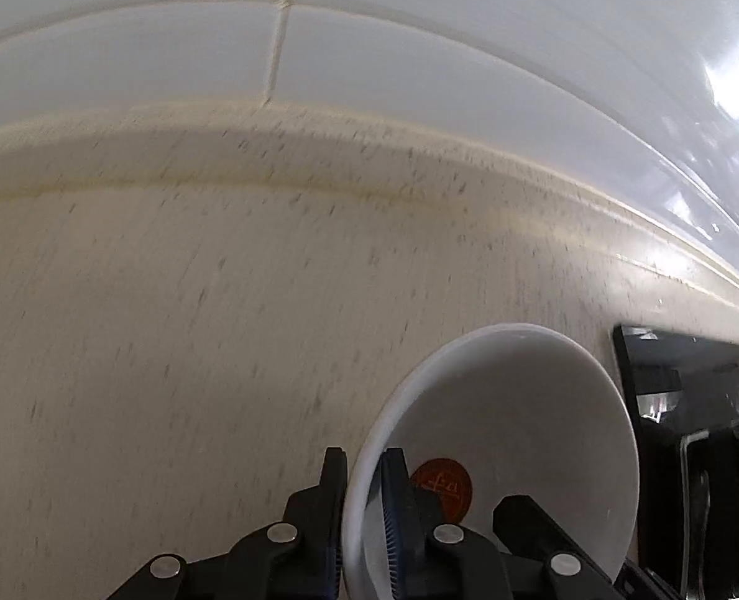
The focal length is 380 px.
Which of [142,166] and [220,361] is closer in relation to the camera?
[220,361]

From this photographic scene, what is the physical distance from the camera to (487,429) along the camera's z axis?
135 millimetres

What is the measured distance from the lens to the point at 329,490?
0.304 ft

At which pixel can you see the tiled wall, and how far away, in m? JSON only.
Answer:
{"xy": [430, 56], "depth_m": 0.173}

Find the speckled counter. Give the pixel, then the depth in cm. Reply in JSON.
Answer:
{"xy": [119, 366], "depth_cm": 12.1}

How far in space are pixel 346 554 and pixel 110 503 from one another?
0.296 ft

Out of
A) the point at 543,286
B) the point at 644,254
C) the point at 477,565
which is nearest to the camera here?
the point at 477,565

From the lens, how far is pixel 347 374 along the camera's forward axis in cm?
14.7

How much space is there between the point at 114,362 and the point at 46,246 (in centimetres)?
7.6

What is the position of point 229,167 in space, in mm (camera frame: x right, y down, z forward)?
(-70, -70, 178)

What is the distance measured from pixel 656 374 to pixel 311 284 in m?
0.23

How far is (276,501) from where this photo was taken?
117 mm

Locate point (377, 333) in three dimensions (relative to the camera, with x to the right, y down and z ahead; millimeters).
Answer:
(3, 14, 159)

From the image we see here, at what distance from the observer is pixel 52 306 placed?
0.12 metres

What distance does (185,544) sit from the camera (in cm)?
10.0

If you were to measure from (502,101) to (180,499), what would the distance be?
0.26m

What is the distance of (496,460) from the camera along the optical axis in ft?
0.44

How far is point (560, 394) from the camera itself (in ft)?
0.41

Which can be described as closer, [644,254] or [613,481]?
[613,481]
